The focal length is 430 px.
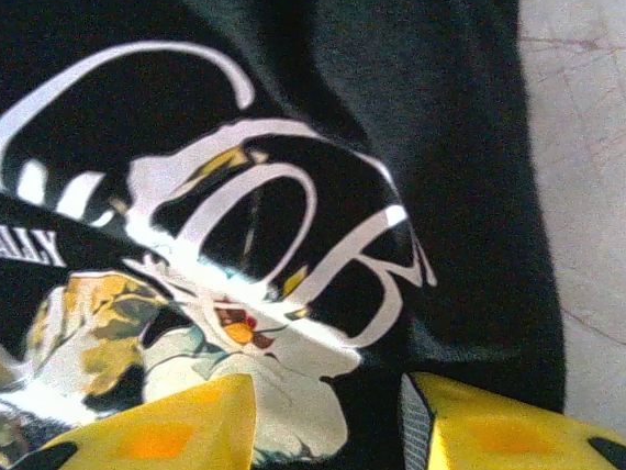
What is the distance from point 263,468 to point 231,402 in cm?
3.8

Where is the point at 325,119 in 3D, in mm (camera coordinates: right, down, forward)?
(2, -22, 82)

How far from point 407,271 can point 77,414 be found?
94 mm

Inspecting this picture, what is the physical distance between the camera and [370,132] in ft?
0.26

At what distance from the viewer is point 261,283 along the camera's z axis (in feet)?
0.30

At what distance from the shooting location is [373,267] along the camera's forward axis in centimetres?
8.7

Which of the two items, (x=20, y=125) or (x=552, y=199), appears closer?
(x=552, y=199)

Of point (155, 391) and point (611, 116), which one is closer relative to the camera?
point (611, 116)

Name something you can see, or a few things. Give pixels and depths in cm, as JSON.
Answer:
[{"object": "printed lettering", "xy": [252, 221], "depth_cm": 8.9}]

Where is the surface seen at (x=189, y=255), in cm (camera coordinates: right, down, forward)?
(-2.7, 0.4, 9.4)

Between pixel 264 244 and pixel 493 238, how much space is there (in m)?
0.04

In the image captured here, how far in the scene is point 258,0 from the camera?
8.1 cm

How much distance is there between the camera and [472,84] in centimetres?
7.5

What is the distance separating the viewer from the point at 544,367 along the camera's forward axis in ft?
0.27

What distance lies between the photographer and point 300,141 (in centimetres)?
8.5

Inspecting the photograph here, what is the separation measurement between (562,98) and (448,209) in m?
0.03

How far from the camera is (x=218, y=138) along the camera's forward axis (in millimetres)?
89

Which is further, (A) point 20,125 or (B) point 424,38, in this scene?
(A) point 20,125
